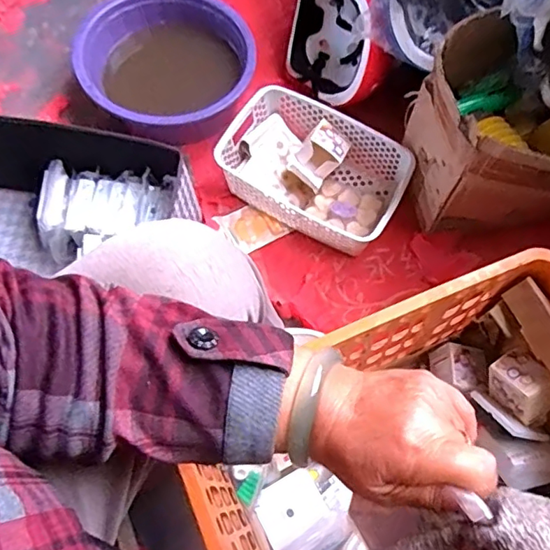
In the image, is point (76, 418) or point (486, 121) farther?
point (486, 121)

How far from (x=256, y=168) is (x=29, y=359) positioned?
0.690m

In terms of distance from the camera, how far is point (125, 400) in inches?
12.10

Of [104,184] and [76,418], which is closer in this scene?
[76,418]

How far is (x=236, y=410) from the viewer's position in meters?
0.304

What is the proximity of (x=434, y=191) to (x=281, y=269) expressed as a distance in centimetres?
27.8

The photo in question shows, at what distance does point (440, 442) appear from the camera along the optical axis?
0.861ft

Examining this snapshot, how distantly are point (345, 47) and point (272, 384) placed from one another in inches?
34.69

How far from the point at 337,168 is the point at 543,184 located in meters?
0.367

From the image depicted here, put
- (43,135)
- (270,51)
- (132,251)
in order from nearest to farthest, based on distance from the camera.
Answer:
(132,251), (43,135), (270,51)

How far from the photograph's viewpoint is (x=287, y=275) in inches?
35.36

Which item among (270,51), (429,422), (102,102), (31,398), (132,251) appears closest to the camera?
(429,422)

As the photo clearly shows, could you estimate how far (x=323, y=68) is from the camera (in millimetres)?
1044

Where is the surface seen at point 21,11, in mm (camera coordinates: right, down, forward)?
(-490, -512, 1153)

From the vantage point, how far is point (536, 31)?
69.6 cm

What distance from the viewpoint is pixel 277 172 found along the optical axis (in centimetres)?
94.4

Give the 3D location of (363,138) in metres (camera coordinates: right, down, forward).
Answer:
(0.155, -0.233, 0.927)

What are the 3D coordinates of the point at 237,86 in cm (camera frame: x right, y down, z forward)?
(-5.9, -31.9, 94.9)

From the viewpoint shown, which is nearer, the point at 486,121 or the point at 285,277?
the point at 486,121

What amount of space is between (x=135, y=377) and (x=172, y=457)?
58 mm

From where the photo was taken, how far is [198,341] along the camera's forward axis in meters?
0.312

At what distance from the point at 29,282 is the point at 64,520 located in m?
0.136

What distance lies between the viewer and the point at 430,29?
0.841m
